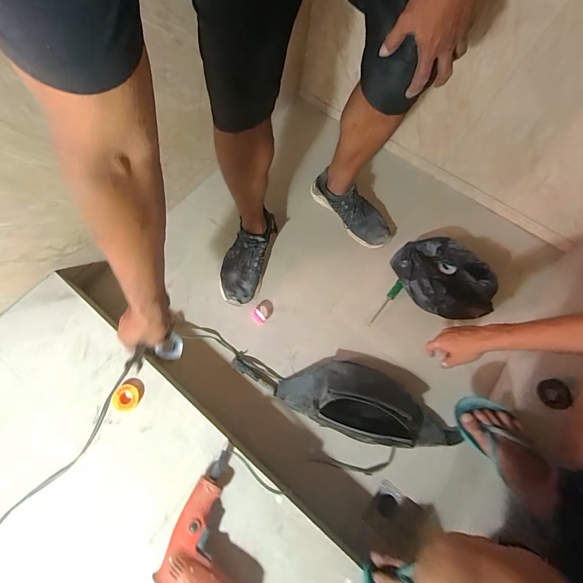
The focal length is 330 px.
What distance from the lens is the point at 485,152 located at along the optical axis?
952mm

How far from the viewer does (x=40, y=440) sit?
0.620m

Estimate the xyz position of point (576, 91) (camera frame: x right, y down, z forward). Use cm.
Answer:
(60.6, -43.5, 74.2)

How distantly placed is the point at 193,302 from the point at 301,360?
12.94 inches

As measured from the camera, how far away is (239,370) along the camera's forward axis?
0.829 metres

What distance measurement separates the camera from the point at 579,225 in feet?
3.122

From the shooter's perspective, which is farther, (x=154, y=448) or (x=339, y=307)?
(x=339, y=307)

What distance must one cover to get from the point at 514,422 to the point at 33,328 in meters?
1.046

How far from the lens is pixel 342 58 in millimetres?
980

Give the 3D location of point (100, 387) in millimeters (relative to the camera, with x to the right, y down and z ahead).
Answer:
(-404, 199, 665)

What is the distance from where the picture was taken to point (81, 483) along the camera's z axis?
61.4 cm

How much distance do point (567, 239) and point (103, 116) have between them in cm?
118.1

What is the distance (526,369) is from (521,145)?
562 mm

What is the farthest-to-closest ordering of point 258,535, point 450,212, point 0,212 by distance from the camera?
point 450,212 > point 258,535 > point 0,212

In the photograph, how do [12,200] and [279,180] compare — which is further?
[279,180]

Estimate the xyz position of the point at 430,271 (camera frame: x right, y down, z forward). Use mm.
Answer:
(376, -61, 947)

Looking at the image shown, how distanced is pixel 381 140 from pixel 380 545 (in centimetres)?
86.9

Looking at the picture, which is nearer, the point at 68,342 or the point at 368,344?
the point at 68,342

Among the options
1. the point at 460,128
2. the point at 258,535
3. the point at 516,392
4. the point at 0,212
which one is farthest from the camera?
the point at 460,128

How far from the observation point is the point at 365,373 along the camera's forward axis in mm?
859

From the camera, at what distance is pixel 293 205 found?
1.032 metres

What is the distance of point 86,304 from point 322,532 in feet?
2.235

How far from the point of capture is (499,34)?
0.729 m
